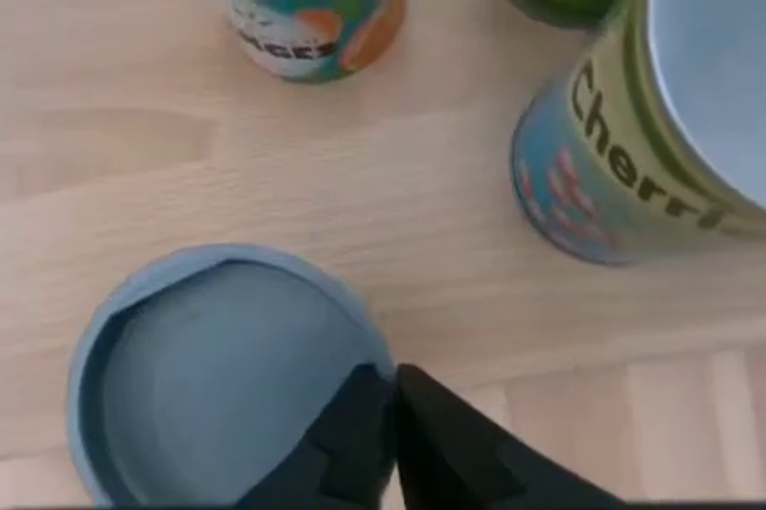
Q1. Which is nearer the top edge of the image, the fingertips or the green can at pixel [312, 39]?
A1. the green can at pixel [312, 39]

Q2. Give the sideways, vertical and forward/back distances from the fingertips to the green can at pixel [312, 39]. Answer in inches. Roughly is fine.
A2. left by 1 in / up by 3 in / forward by 3 in

